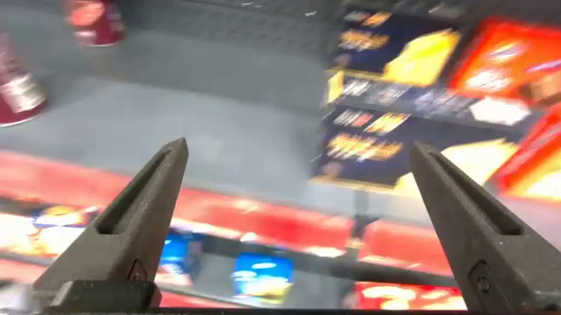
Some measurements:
What is the depth value of point (277, 97)?
~38.2 cm
Give an estimate of the distance between point (285, 300) and point (277, 97).
~43.7 cm
Tell me the distance between the camera and point (139, 152).
~30.2 cm
What is the distance between the camera and point (242, 272)?
~50.5 cm
Which of point (46, 197) and point (474, 77) is at the greater distance from the camera?
point (474, 77)
